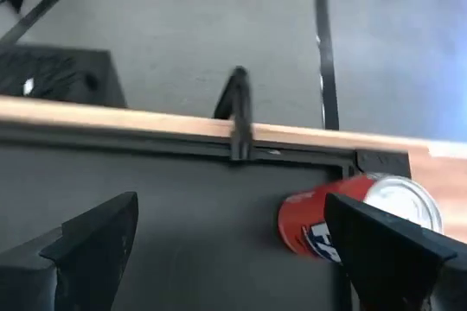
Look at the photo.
> The red soda can sits on which side of the fingers, left or right?
(A) left
(B) right
B
> Would moving the gripper 10 centimetres in its pointing direction leave it still before the red soda can?
(A) Yes
(B) No
B
